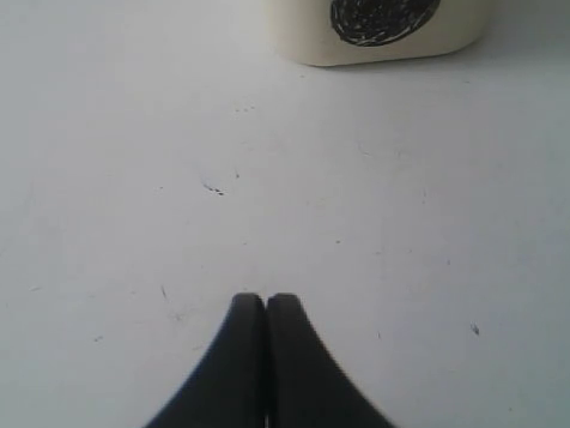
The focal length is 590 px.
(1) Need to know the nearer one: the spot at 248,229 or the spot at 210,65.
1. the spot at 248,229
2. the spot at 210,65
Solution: 1. the spot at 248,229
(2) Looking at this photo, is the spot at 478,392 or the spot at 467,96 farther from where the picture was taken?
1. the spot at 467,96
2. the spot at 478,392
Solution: 1. the spot at 467,96
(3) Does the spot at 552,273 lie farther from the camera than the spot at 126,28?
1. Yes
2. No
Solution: 2. No
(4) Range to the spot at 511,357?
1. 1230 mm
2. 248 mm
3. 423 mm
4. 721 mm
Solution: 2. 248 mm
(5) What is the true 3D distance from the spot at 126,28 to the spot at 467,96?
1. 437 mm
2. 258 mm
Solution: 2. 258 mm
